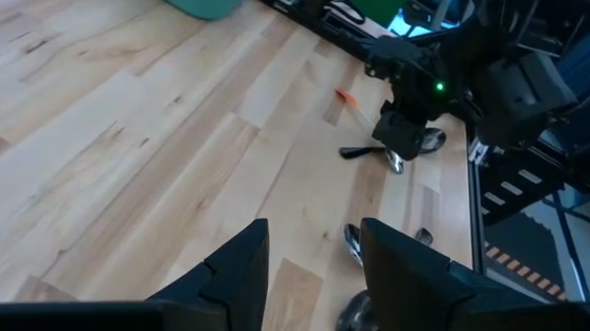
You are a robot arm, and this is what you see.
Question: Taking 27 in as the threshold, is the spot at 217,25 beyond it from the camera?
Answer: No.

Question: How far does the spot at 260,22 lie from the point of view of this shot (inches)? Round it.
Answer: Estimated at 23 in.

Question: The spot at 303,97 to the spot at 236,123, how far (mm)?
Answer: Looks like 128 mm.

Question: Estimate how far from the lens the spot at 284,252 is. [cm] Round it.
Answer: 34 cm, roughly.

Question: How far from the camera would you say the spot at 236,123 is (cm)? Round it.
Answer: I'd say 42 cm.

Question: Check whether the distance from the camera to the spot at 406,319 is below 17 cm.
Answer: Yes.

